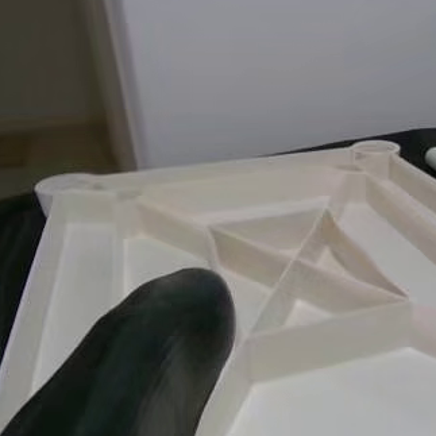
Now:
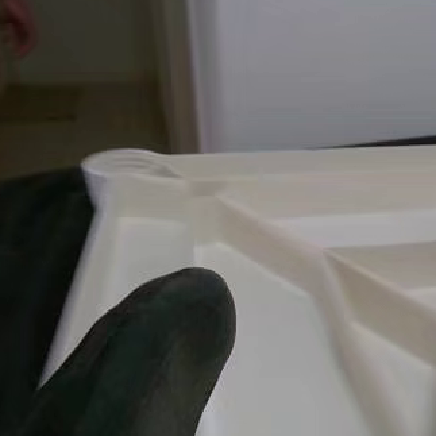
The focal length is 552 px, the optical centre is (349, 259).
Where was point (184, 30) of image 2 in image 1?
[109, 78]
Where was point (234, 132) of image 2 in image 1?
[160, 157]
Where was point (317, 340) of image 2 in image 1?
hidden
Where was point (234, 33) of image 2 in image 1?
[151, 77]
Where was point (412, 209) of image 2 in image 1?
[293, 201]
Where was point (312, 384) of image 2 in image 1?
hidden
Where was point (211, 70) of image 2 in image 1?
[135, 108]
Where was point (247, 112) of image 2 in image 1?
[169, 140]
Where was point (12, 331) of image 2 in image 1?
out of view
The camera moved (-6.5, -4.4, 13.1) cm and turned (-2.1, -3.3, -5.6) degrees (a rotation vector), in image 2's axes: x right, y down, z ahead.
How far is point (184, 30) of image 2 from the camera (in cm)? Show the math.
Match in image 1: (109, 78)
Lens distortion: small
With the camera's turn undone = (109, 78) rotated by (2.1, 3.3, 5.6) degrees = (162, 39)
Disparity in x = 162 − 184 = -22 px
Pixels from centre = 162 − 349 = -187 px
Depth = (focal length × move right − pixels from centre × move ahead) ÷ disparity = (552 × (-6.5) − (-187) × 13.1) ÷ (-22) = (-3588 − (-2449.7)) ÷ (-22) = -1138.3 ÷ (-22) = 51.7 cm
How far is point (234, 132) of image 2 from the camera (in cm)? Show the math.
Match in image 1: (160, 157)
Lens distortion: small
With the camera's turn undone = (160, 157) rotated by (2.1, 3.3, 5.6) degrees = (205, 122)
Disparity in x = 205 − 234 = -29 px
Pixels from centre = 205 − 349 = -144 px
Depth = (focal length × move right − pixels from centre × move ahead) ÷ disparity = (552 × (-6.5) − (-144) × 13.1) ÷ (-29) = (-3588 − (-1886.4)) ÷ (-29) = -1701.6 ÷ (-29) = 58.7 cm
